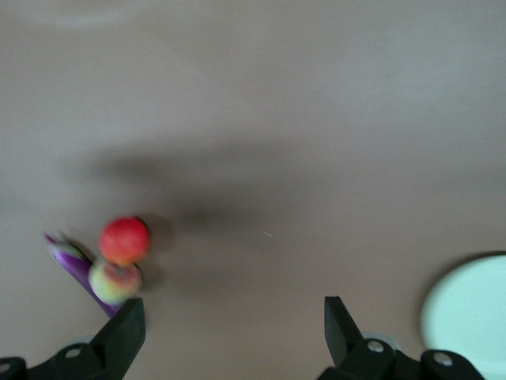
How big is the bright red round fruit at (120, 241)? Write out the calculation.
Real span ≈ 8.4 cm
Edge pixels: (99, 241), (149, 241)
Span in pixels = 149 − 99 = 50 px
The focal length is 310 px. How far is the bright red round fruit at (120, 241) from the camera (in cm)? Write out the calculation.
Distance from the camera = focal length × real span ÷ span in pixels = 310 × 8.4 ÷ 50 = 52.1 cm
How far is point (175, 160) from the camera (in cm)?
50.9
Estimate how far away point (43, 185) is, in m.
0.57
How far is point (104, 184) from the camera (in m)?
0.55
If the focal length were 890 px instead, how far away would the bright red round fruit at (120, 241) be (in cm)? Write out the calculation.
Distance from the camera = focal length × real span ÷ span in pixels = 890 × 8.4 ÷ 50 = 149.5 cm
